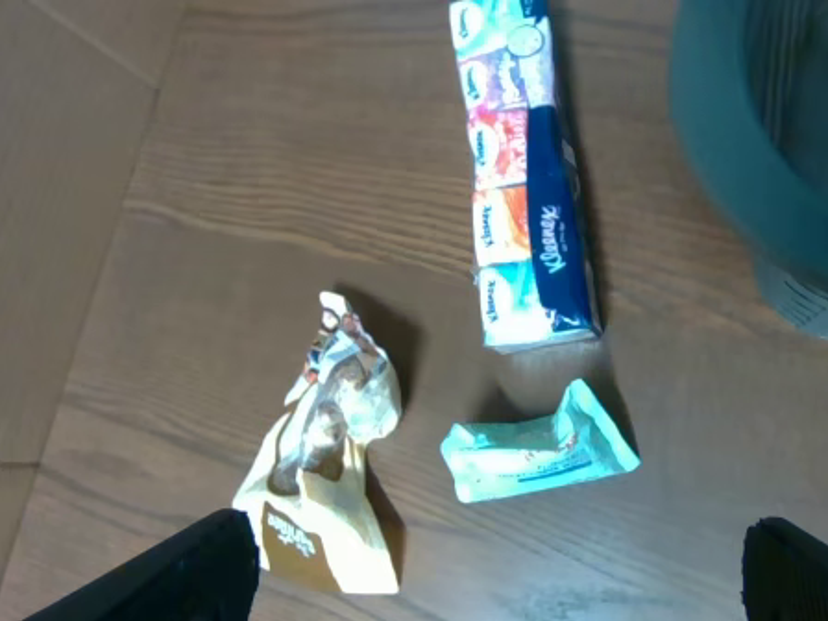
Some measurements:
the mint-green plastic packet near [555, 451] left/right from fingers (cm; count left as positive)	-3.5
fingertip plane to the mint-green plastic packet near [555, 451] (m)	0.234
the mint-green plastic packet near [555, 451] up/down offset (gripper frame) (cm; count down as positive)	16.0
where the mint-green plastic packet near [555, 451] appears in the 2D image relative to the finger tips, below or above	above
